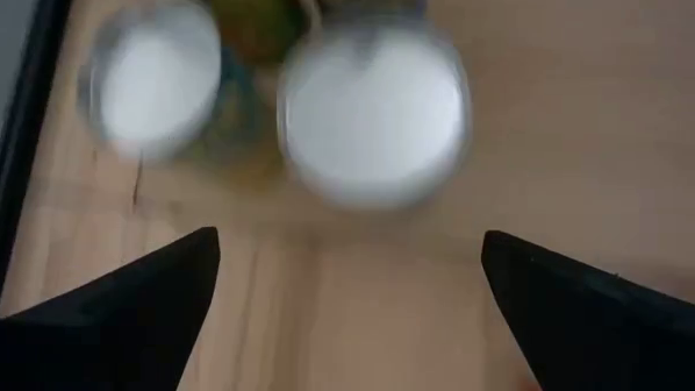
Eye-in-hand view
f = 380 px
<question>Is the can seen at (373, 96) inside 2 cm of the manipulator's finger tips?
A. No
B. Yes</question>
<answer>A. No</answer>
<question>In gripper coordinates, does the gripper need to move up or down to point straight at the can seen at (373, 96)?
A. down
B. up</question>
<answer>B. up</answer>
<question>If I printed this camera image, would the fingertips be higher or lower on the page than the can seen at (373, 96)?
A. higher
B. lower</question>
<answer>B. lower</answer>
